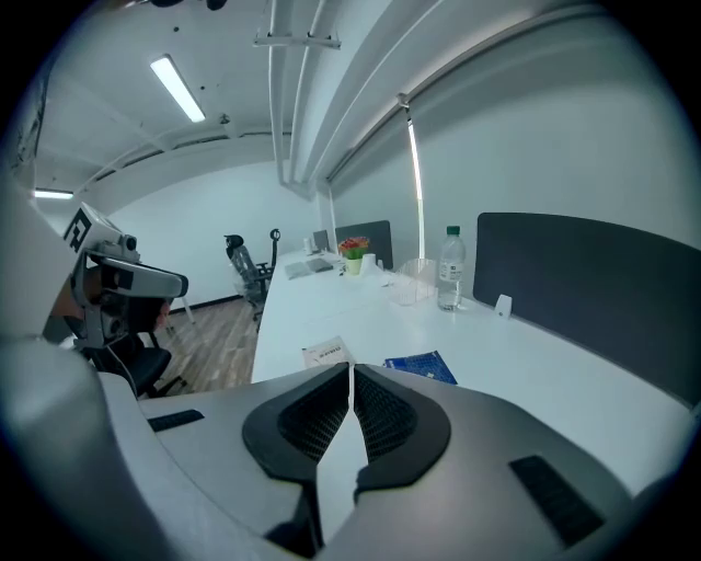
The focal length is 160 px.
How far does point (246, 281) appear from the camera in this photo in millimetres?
1676

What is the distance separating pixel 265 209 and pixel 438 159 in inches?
116.03

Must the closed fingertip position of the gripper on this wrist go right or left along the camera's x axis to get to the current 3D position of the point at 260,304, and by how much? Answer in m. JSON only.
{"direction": "left", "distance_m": 1.039}

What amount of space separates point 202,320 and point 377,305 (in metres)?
3.06

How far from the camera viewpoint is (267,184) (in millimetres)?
2594

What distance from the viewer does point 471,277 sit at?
668 millimetres

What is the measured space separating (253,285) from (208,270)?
5.778 feet

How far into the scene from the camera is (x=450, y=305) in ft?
1.29

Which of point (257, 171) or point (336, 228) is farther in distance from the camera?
point (257, 171)

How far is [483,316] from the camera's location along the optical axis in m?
0.35

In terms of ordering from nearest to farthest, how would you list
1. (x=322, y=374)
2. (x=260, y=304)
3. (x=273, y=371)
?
1. (x=322, y=374)
2. (x=273, y=371)
3. (x=260, y=304)

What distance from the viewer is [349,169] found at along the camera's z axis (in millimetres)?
1551

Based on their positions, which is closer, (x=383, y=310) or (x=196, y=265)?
(x=383, y=310)

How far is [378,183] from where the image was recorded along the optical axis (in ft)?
3.86

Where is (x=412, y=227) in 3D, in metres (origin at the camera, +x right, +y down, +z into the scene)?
(0.382, -0.355, 0.970)

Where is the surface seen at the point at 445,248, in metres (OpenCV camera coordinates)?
(0.229, -0.088, 0.368)

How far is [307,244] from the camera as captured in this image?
1.78 m

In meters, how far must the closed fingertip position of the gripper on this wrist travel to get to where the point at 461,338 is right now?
0.31

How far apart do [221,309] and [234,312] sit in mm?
463

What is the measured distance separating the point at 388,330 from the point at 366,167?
1438mm

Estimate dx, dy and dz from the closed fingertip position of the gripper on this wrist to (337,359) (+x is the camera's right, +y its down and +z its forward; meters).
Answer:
(-0.017, 0.086, 0.184)

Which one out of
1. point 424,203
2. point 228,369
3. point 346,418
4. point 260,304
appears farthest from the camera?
point 260,304

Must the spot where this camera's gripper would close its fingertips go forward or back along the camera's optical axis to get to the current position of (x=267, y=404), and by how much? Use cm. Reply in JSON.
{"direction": "back", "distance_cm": 5.3}

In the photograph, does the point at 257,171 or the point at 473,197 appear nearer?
the point at 473,197

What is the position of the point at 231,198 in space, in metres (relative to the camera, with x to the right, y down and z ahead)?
(-2.137, -1.532, 2.401)

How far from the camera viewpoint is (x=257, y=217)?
266.5 cm

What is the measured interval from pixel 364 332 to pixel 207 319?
301.0 cm
